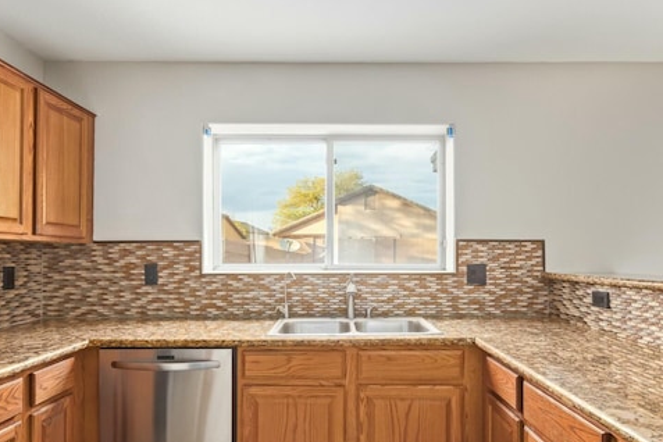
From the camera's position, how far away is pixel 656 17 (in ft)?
6.78

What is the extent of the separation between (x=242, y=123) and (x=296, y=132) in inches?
13.0

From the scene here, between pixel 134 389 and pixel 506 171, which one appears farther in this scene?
pixel 506 171

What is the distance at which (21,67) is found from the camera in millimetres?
2417

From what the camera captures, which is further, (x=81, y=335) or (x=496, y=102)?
(x=496, y=102)

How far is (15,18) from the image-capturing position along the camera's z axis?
215 centimetres

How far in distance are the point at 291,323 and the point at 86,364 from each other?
0.99m

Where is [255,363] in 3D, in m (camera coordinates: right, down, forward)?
(-0.34, 0.63, 1.88)

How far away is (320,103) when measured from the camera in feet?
8.53

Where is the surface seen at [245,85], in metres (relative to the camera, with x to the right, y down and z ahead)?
(-0.50, -0.79, 2.60)

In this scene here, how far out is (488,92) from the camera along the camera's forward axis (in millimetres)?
2580

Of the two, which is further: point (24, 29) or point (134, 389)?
point (24, 29)

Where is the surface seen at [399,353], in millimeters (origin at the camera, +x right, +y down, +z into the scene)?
(302, 589, 1865)

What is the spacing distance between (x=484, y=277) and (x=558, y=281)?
40 centimetres

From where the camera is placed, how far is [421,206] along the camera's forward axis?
2705 mm

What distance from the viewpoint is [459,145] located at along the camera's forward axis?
2567 millimetres

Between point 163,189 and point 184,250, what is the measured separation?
381 millimetres

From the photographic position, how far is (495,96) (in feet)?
8.46

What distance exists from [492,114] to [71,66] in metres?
2.48

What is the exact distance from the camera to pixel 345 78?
260 centimetres

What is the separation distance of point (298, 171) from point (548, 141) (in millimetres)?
1510
